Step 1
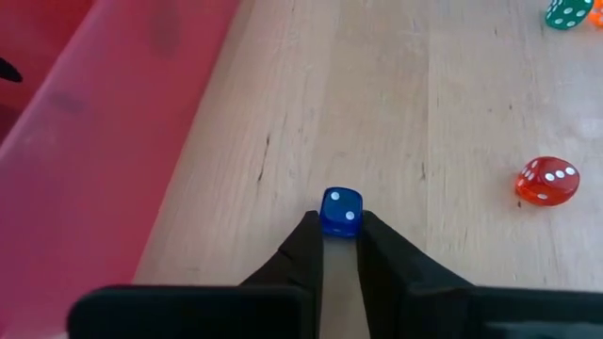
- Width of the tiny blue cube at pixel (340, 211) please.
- The true width of the tiny blue cube at pixel (340, 211) is 0.5 inches.
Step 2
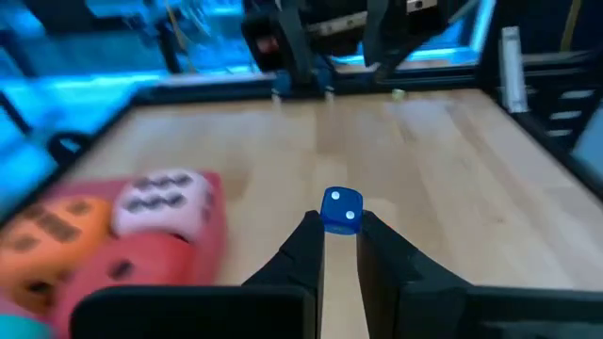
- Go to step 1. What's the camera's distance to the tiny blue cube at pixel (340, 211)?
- The tiny blue cube at pixel (340, 211) has a depth from the camera of 3.9 inches.
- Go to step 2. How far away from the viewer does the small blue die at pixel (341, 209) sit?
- The distance between the lens and the small blue die at pixel (341, 209) is 4.0 inches.
